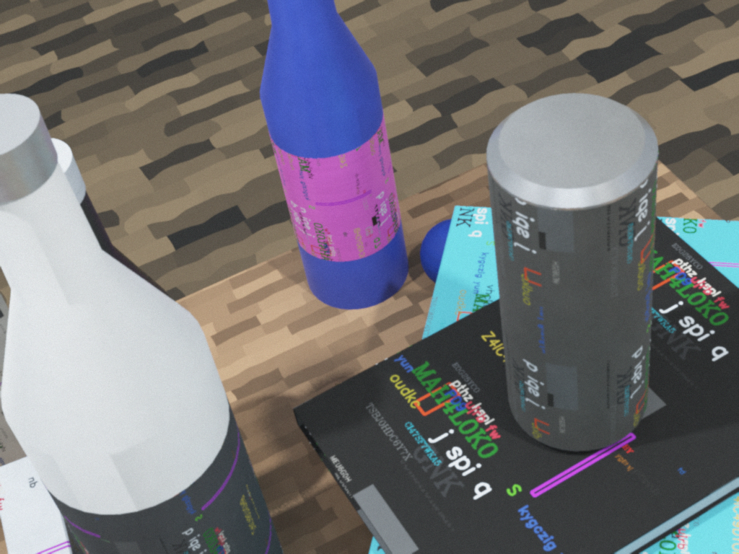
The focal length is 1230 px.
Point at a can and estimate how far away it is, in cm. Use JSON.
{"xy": [575, 265], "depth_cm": 38.6}
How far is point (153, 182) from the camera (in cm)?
173.0
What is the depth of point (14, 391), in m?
0.423
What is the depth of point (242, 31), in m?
1.952
